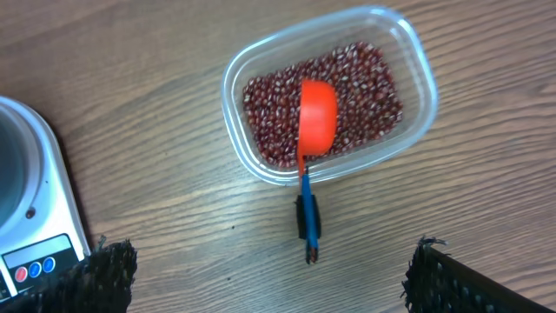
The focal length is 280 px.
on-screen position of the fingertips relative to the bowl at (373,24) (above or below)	below
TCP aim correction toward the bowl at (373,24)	right by 0.078 m, then up by 0.073 m
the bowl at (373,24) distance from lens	0.226 m
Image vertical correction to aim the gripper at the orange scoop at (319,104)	up
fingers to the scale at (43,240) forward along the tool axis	0.136 m
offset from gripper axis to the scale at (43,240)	left by 0.222 m, then down by 0.114 m
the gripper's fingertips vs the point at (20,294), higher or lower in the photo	higher
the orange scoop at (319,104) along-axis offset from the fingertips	0.138 m
